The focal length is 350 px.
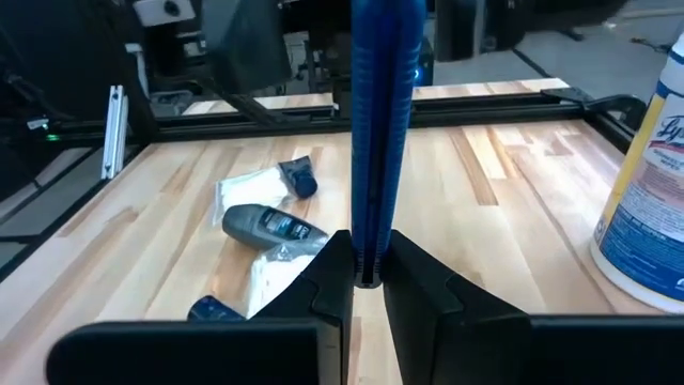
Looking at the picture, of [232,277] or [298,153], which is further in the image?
[298,153]

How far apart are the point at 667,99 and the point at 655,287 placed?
0.140m

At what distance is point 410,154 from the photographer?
0.500 m

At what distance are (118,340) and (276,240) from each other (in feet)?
1.008

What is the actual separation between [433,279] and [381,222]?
0.018m

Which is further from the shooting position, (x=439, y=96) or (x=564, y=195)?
(x=439, y=96)

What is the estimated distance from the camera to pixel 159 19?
13.6cm

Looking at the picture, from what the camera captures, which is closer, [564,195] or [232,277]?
[232,277]

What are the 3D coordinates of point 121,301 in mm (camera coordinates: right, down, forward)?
(-210, 107, 332)

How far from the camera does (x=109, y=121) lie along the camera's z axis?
0.546m

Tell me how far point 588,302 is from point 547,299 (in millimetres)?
31

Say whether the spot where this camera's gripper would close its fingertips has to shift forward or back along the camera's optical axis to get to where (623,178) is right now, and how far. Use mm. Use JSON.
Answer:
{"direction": "forward", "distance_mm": 163}

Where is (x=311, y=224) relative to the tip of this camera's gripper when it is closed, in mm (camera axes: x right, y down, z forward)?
(-43, 20, 288)

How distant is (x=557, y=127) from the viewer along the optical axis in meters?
0.523

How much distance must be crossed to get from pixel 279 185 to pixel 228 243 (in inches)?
3.64

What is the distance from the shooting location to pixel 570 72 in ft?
9.665

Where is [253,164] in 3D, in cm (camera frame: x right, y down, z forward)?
(-12.9, -3.8, 52.1)

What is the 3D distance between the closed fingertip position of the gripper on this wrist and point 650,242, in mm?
263

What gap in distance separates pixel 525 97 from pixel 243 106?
1.527 feet

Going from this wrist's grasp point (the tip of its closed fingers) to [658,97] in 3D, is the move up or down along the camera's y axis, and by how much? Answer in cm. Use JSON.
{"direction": "up", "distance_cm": 8.0}

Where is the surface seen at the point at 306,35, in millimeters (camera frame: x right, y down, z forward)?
(-14, -62, 140)

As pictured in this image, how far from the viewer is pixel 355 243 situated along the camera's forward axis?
3.51 inches

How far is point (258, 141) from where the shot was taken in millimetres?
581

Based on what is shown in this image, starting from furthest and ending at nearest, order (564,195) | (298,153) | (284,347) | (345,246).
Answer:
(298,153), (564,195), (345,246), (284,347)

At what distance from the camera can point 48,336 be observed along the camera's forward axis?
0.307 metres

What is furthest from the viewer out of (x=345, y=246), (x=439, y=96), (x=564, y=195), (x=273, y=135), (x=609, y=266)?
(x=439, y=96)

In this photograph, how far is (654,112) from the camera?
237 millimetres
